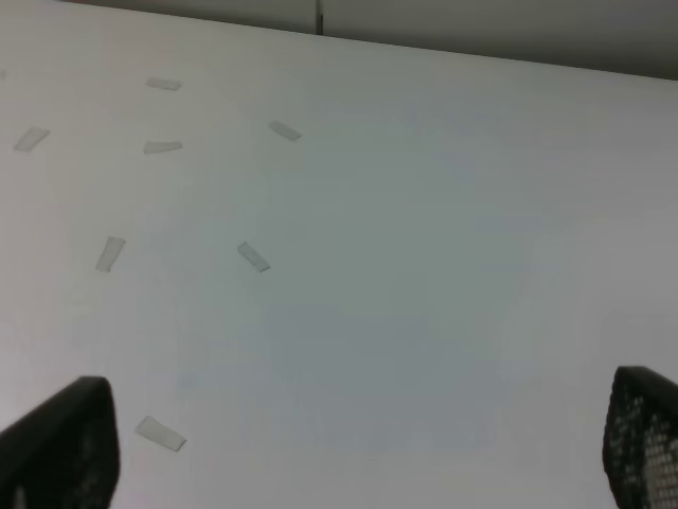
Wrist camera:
the point at (131, 417) depth beyond the point at (621, 490) (cm): 24.6
the point at (616, 317) depth beyond the point at (219, 462) (cm): 8.2
the point at (640, 177) depth beyond the point at (251, 276) (cm): 9.4
estimated depth of the point at (464, 226) (cm): 47.5
